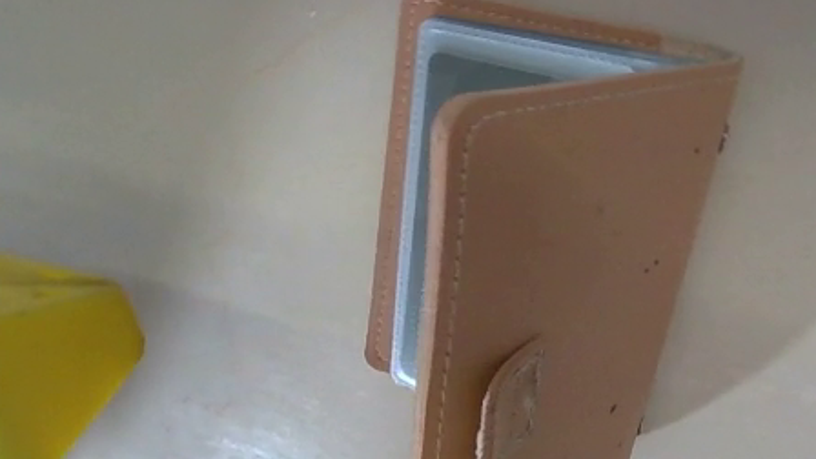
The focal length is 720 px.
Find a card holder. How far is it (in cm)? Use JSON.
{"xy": [552, 148], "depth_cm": 9.1}
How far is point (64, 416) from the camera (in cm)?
12.4
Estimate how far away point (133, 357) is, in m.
0.139
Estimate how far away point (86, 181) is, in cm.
22.3
